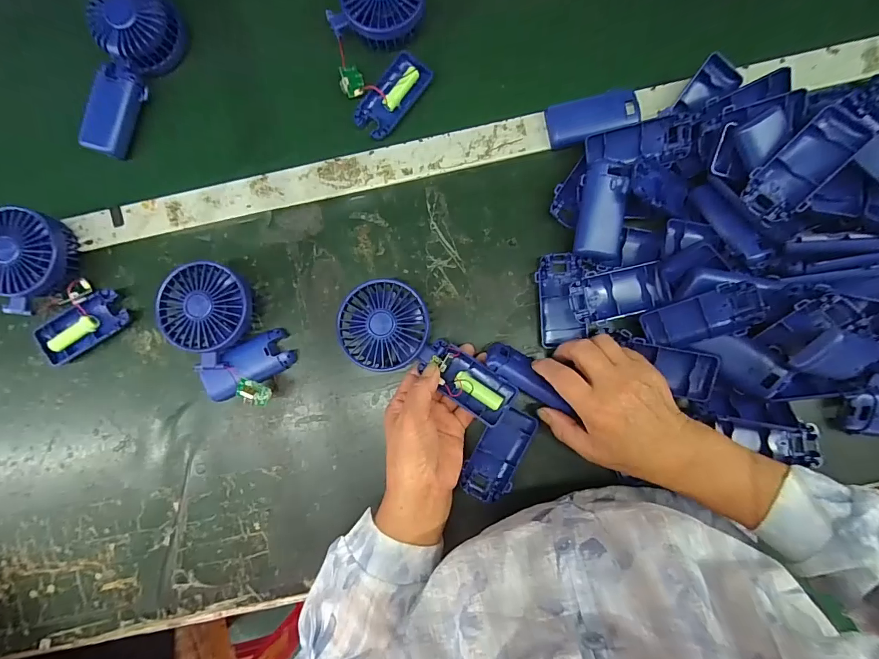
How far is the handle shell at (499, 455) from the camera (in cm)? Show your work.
Endpoints: (516, 409), (478, 499)
Real size ~ 9.7 cm
Size in pixels = sqrt((516 - 478)**2 + (499 - 409)**2) = 98 px
Focal length ~ 420 px
Distance = focal length * real size / size in pixels = 420 * 9.7 / 98 = 41.6 cm
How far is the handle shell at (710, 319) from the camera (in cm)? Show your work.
Endpoints: (644, 332), (763, 299)
Real size ~ 11.2 cm
Size in pixels = sqrt((763 - 644)**2 + (332 - 299)**2) = 123 px
Distance = focal length * real size / size in pixels = 420 * 11.2 / 123 = 38.2 cm
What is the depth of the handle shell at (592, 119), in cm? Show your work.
Endpoints: (547, 130), (639, 105)
Real size ~ 9.7 cm
Size in pixels = sqrt((639 - 547)**2 + (130 - 105)**2) = 95 px
Distance = focal length * real size / size in pixels = 420 * 9.7 / 95 = 42.9 cm
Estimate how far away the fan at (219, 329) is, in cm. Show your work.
Endpoints: (167, 276), (269, 395)
Real size ~ 15.9 cm
Size in pixels = sqrt((269 - 167)**2 + (395 - 276)**2) = 157 px
Distance = focal length * real size / size in pixels = 420 * 15.9 / 157 = 42.5 cm
